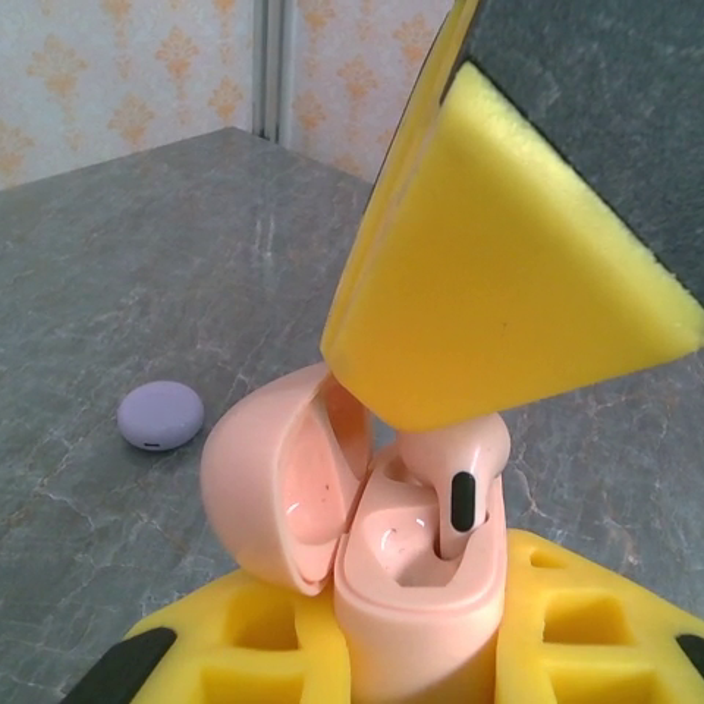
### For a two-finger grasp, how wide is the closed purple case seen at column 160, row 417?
5.0 centimetres

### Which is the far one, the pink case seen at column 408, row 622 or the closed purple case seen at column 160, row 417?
the closed purple case

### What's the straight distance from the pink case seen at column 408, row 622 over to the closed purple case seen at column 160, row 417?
32.2 centimetres

